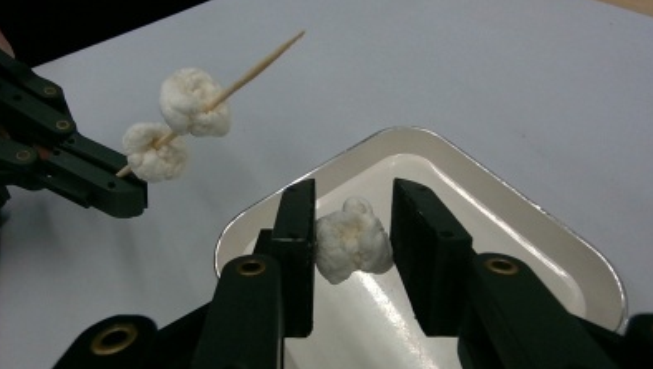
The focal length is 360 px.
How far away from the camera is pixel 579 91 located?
0.25 m

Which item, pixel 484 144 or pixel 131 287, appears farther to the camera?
pixel 484 144

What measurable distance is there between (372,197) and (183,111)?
0.434 ft

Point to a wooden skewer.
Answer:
[261, 68]

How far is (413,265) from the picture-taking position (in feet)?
0.28

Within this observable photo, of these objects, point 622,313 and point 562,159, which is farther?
point 562,159

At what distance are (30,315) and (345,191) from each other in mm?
196

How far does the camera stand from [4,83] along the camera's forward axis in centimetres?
15.1

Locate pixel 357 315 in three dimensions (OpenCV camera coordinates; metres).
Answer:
(0.015, 0.064, 0.175)

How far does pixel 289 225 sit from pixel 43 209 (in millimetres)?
266

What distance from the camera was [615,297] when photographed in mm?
147

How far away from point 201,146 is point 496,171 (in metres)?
0.21

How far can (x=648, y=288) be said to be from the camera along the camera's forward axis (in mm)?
165

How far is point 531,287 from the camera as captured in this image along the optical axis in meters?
0.06

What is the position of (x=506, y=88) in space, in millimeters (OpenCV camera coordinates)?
(133, -71, 266)

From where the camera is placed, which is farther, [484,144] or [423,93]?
[423,93]

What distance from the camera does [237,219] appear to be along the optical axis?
20.3 centimetres

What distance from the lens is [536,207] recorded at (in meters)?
0.18
